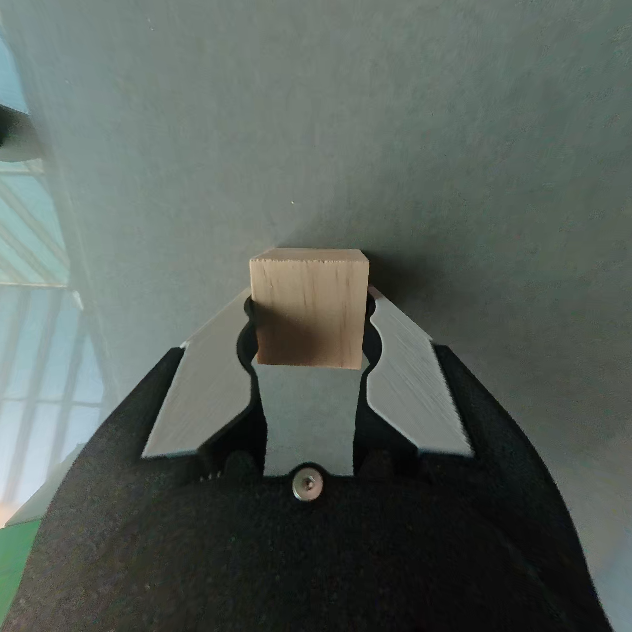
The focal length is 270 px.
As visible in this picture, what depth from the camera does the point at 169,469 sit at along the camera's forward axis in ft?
0.190

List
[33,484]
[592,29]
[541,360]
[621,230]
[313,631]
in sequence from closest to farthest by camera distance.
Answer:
[313,631] < [592,29] < [621,230] < [541,360] < [33,484]

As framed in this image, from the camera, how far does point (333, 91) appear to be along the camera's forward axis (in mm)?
132

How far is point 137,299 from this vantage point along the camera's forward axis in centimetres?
17.7

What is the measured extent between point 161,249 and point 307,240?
9.1 cm

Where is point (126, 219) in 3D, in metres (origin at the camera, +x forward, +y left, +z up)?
(0.159, 0.114, 0.058)

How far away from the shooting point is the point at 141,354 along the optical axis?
19.1cm

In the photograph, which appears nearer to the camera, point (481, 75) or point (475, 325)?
point (481, 75)

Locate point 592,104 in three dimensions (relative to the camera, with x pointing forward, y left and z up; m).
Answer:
(0.126, -0.130, 0.100)

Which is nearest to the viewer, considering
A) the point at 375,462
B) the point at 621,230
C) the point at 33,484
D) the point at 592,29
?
the point at 375,462

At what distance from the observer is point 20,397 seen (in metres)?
0.212

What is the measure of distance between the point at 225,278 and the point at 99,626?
0.491 ft

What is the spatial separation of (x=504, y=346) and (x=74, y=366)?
0.989 ft

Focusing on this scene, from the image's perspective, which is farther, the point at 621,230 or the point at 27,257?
the point at 27,257

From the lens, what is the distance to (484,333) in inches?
6.61

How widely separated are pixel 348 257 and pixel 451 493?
0.300 ft

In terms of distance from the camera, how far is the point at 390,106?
13.2 cm

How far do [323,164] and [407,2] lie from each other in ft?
0.240

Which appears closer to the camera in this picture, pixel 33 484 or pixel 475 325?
pixel 475 325

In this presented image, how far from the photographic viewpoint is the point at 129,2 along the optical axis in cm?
12.5

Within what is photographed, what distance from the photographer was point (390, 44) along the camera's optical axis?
4.88 inches

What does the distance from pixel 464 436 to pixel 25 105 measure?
0.825 ft

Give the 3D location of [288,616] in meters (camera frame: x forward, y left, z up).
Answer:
(0.038, 0.004, -0.042)
